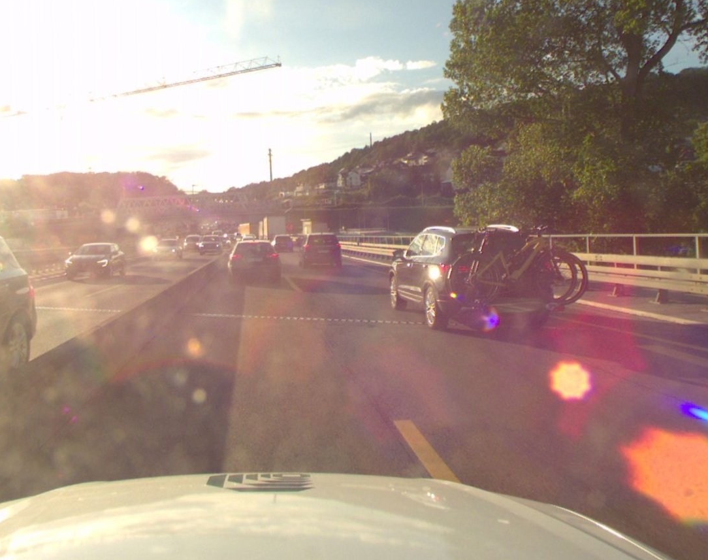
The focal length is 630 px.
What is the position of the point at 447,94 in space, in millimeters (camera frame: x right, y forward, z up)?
(5701, 41986, 11966)

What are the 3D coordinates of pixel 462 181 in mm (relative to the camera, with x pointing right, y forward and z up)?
(7314, 47446, 7155)

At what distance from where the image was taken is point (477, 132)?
42.2 meters

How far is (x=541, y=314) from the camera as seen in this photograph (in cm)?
859

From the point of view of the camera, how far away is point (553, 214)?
41.2 m

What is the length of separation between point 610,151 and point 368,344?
3091 centimetres

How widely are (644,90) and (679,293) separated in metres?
30.2

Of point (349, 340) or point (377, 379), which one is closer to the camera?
point (377, 379)

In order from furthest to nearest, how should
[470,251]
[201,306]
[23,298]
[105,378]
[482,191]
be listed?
[482,191]
[201,306]
[470,251]
[23,298]
[105,378]

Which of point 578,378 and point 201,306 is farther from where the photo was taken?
point 201,306

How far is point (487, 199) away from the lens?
4214 cm

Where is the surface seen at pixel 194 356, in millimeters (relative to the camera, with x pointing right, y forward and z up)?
(-2113, 8054, -971)

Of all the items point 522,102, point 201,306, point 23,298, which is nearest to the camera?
point 23,298

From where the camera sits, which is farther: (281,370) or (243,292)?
(243,292)

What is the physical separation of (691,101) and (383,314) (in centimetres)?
3182

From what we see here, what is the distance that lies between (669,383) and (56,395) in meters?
5.77

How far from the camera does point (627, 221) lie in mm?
37814

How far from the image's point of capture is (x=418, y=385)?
6663 millimetres

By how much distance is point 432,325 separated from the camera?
10.6 m

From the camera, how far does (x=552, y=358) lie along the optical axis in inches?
321

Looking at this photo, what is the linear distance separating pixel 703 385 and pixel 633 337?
272 centimetres

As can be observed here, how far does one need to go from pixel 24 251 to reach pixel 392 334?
539 centimetres

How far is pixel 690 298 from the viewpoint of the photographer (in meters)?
12.7
